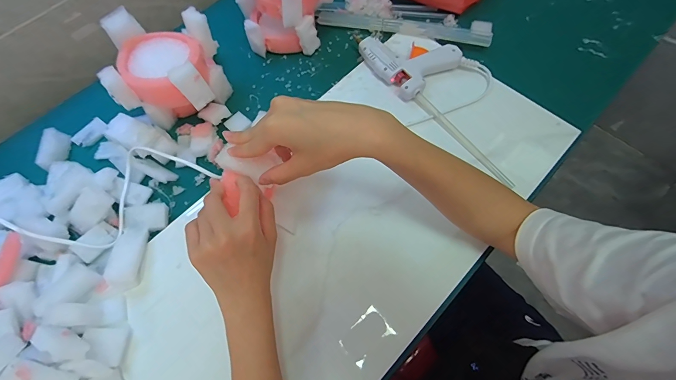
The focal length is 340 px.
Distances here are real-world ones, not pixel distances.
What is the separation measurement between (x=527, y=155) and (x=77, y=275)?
0.548m

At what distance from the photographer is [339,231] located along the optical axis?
0.415 m

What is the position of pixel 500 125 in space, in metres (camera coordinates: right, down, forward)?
(0.216, -0.085, 0.455)

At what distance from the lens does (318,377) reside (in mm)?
352

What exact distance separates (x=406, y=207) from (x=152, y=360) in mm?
334

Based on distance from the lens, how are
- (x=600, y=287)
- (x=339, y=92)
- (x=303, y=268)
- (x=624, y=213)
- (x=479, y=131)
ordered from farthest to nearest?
(x=624, y=213) → (x=339, y=92) → (x=479, y=131) → (x=303, y=268) → (x=600, y=287)

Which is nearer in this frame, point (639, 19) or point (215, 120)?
point (215, 120)

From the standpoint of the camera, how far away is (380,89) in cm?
49.7

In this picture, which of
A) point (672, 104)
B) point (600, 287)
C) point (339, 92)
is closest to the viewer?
point (600, 287)

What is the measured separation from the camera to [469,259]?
39.6cm

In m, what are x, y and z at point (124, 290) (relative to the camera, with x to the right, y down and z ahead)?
(-0.242, 0.114, 0.388)

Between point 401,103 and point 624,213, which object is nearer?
point 401,103

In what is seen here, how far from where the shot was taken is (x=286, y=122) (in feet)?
0.843

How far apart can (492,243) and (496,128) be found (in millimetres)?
173

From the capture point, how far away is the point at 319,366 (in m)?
0.356

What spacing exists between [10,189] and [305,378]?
0.436 m

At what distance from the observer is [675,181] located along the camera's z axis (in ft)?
3.901

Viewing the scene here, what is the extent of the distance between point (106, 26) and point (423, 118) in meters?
0.421

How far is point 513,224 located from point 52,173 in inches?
21.99

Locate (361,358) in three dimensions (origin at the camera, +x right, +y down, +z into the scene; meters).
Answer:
(0.025, 0.178, 0.362)

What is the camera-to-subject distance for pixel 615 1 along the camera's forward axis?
0.553 metres

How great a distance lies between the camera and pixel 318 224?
0.418 metres

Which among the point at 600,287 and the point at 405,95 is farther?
the point at 405,95
